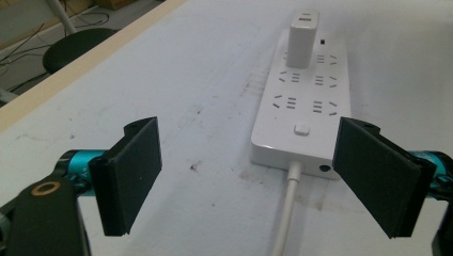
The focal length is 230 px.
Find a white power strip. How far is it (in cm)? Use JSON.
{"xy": [306, 104], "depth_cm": 23.8}
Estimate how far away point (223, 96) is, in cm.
30.2
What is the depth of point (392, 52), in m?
0.351
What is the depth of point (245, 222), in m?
0.185
